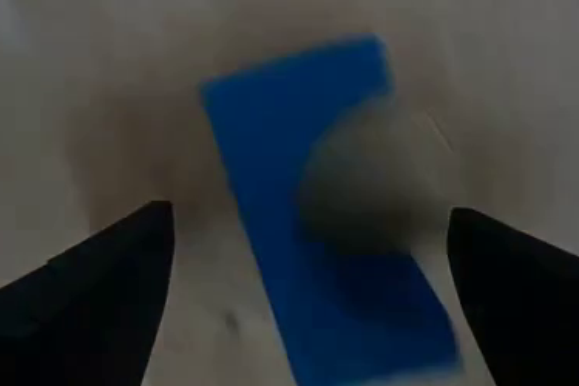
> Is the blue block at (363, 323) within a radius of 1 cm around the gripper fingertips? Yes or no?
no
